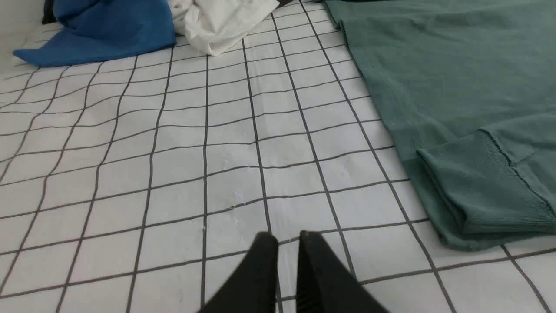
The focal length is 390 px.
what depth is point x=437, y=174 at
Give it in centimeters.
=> 27.7 centimeters
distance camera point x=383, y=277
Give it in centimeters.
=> 23.3 centimeters
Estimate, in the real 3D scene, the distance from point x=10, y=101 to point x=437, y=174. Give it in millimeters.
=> 468 millimeters
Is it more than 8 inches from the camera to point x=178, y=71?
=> yes
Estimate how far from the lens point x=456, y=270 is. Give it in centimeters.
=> 23.1 centimeters
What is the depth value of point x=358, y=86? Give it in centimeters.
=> 38.9 centimeters
